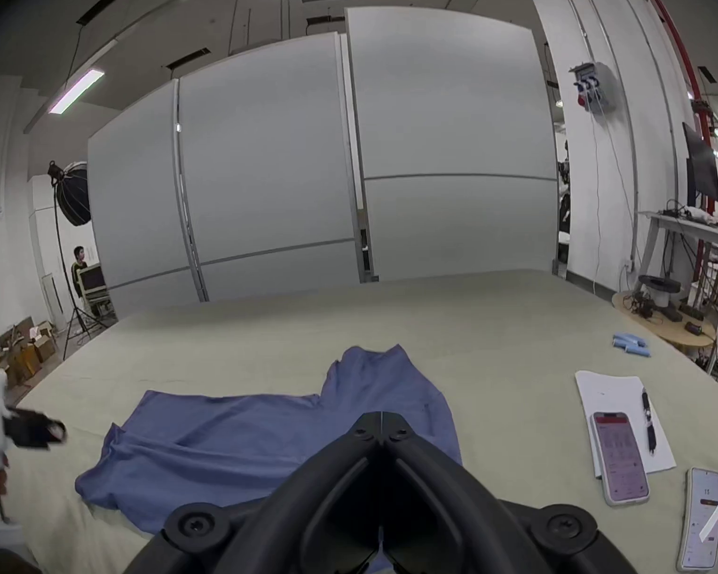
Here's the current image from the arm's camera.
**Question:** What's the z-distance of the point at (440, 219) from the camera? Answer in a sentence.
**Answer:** That's 1.352 m.

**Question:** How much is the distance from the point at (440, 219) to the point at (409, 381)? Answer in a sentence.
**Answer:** I get 1.108 m.

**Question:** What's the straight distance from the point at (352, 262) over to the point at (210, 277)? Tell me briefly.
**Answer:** 0.867 m or so.

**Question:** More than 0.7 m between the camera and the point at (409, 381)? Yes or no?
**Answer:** No.

